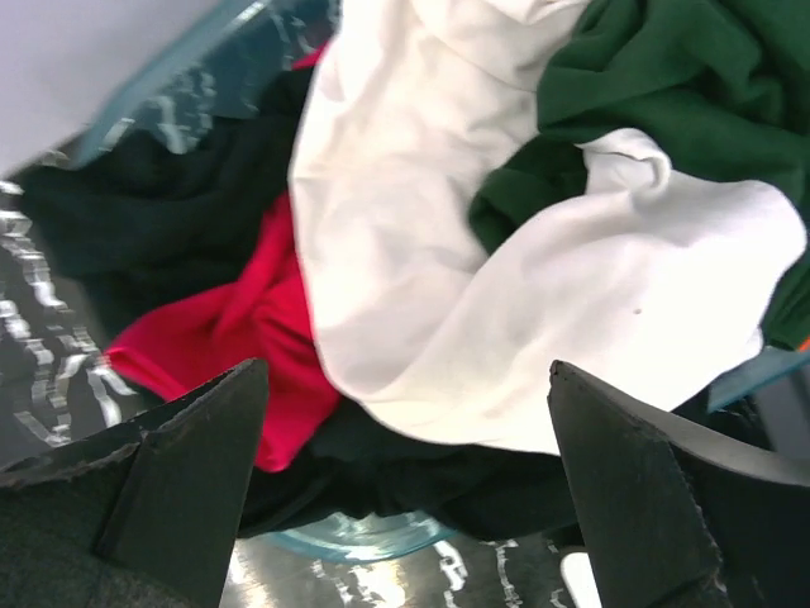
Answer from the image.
how much distance between gripper fingers and the teal bin at (218,69)
Answer: ~0.243 m
